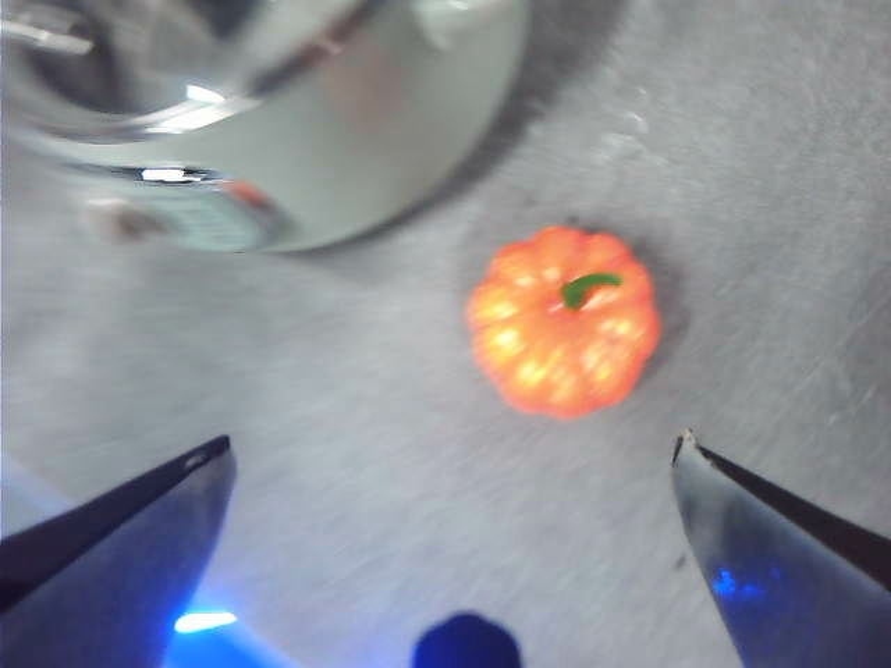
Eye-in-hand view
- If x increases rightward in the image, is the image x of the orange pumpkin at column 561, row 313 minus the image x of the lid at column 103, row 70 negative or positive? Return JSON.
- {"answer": "positive"}
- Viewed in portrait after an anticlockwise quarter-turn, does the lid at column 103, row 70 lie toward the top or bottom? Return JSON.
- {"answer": "bottom"}
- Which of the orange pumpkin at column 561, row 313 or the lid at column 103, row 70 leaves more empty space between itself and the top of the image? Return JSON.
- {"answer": "the orange pumpkin"}
